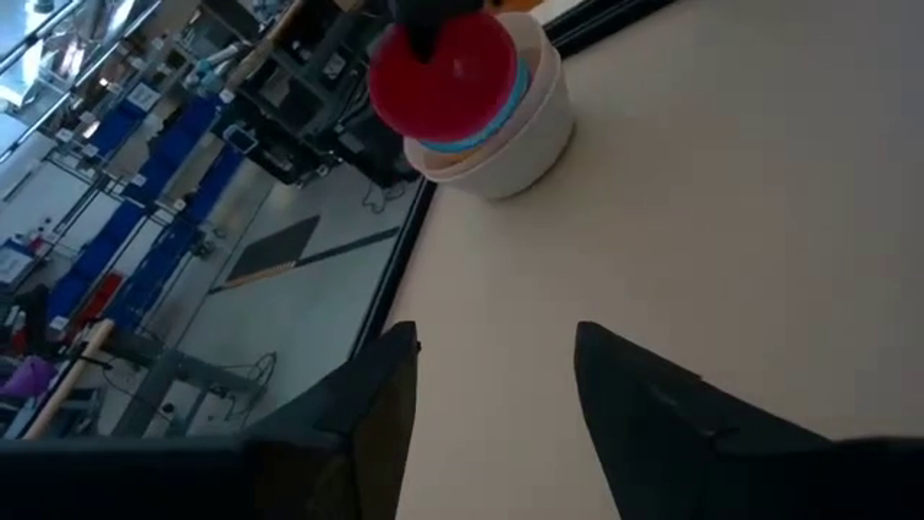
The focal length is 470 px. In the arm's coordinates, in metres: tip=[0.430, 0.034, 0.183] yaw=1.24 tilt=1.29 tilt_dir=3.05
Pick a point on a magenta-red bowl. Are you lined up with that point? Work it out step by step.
Magenta-red bowl: pixel (441, 72)
Spot straight below the gripper: below the image
Gap right in the image ~ -0.037 m
Gap up in the image ~ 0.258 m
Image right, in the arm's axes = (cos(yaw), sin(yaw)) = (cos(1.24), sin(1.24)) = (0.325, 0.946)
Image up, in the arm's axes = (-sin(yaw), cos(yaw)) = (-0.946, 0.325)
Move = gap right * image right + gap up * image up = -0.037 * (0.325, 0.946) + 0.258 * (-0.946, 0.325) = (-0.256, 0.049) m
Target = tip + move = (0.430, 0.034) + (-0.256, 0.049) = (0.174, 0.083) m
Length of the move = sqrt((-0.256)**2 + 0.049**2) = 0.261 m
Lined up (within 0.02 m)? 0.261 >= 0.02, so no
